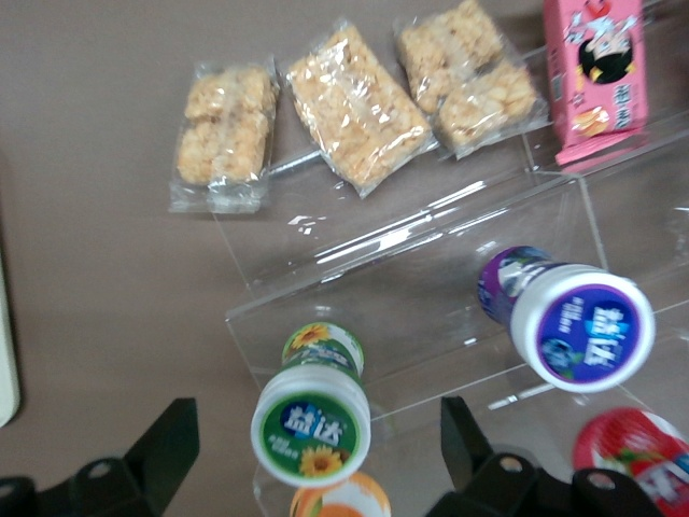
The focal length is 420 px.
Which way across the photo must the green gum seen at <313, 417> be dragged so that it reaches the red-lidded canister seen at <636, 453>? Answer right or left. right
Down or up in the image: which way moves the gripper toward the red-lidded canister seen at <636, 453>? down
Would a 5 cm advance of the gripper push its fingertips past the spot where they're even with the green gum seen at <313, 417>? Reply YES or NO. YES
For the gripper to move toward the green gum seen at <313, 417>, is the correct image-space direction up or down? down
